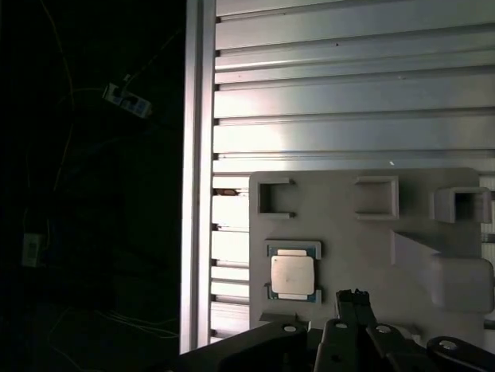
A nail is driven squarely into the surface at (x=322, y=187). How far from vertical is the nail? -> about 2 deg
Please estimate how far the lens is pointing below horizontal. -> about 78 deg
